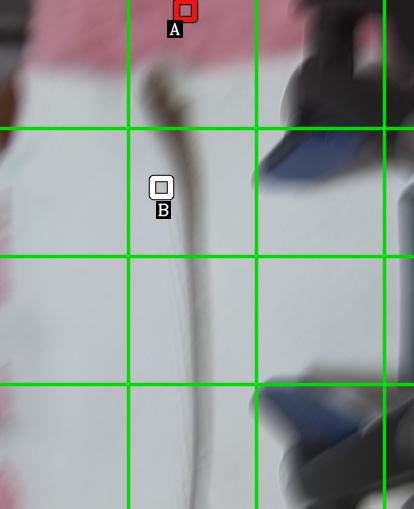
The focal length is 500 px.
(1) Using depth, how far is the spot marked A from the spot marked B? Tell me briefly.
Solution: About 84 millimetres, straight-line.
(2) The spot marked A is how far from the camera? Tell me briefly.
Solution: Maybe 211 millimetres.
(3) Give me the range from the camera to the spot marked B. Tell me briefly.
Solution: That's 215 millimetres.
